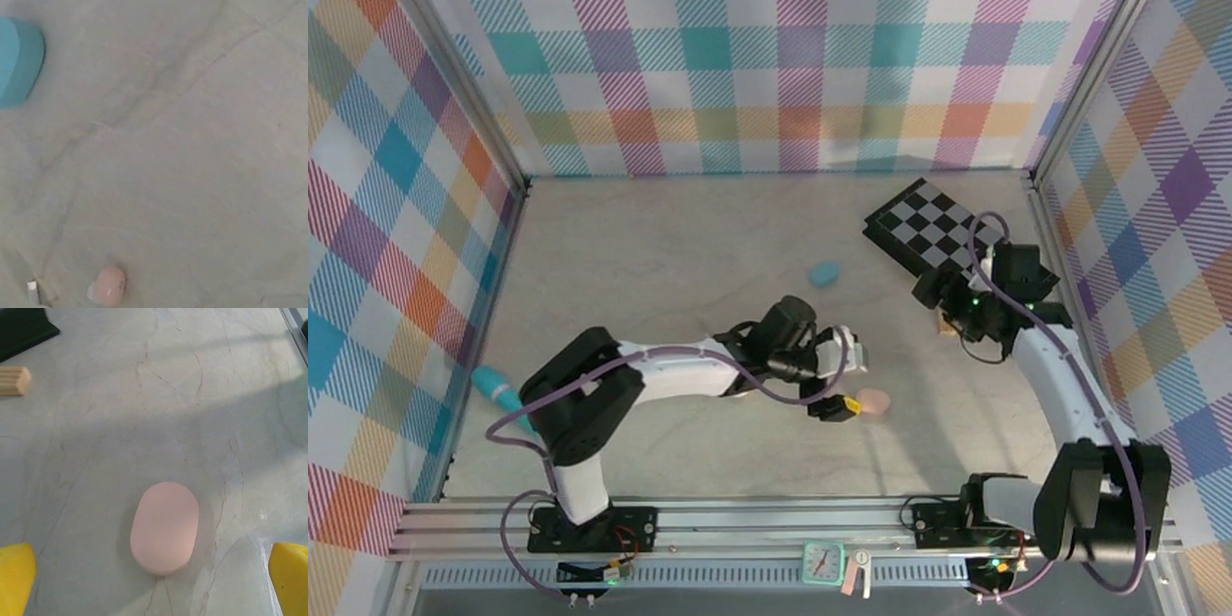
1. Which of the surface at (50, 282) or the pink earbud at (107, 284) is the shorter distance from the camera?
pink earbud at (107, 284)
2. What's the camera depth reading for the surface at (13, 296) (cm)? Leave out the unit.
33.5
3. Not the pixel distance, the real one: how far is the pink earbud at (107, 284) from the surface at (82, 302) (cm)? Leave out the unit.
3.7
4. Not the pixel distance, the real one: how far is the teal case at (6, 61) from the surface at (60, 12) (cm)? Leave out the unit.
4.4
